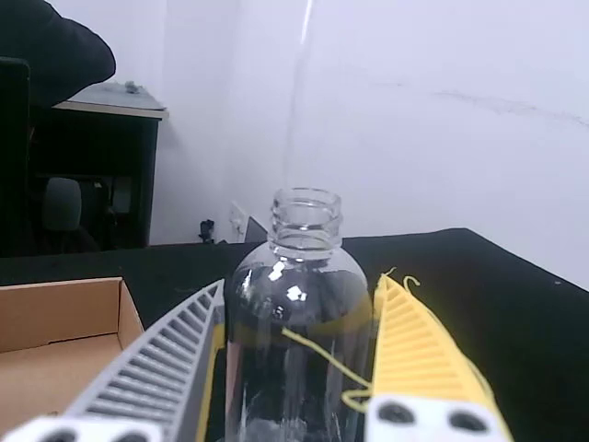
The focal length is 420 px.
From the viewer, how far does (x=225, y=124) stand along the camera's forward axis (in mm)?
1659

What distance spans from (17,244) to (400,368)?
669mm

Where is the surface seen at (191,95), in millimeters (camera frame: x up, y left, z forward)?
(459, 349, 1595)

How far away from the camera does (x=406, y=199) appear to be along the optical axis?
88.1 cm

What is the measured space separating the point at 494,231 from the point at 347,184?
387 mm

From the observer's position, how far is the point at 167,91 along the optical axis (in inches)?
62.02

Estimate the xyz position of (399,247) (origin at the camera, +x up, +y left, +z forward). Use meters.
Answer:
(-0.050, -0.186, 0.665)

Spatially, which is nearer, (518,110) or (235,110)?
(518,110)

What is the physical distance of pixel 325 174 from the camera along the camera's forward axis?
1111 millimetres

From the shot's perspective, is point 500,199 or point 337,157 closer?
point 500,199

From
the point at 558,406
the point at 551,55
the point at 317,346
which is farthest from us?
the point at 551,55

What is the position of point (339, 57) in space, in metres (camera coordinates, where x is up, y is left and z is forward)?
(0.392, -0.138, 1.038)

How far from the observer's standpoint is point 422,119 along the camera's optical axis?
2.728 feet

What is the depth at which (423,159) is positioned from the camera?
2.744ft

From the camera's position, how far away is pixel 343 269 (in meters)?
0.123

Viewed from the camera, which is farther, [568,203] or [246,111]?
[246,111]

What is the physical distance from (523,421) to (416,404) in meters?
0.357

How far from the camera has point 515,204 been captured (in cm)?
68.7

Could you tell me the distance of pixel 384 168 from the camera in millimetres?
927

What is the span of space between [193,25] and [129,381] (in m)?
1.628

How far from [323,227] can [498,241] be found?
69.4cm

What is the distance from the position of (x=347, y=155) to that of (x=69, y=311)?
0.813 metres

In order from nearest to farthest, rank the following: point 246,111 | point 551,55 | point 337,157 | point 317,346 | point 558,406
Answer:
point 317,346 → point 558,406 → point 551,55 → point 337,157 → point 246,111
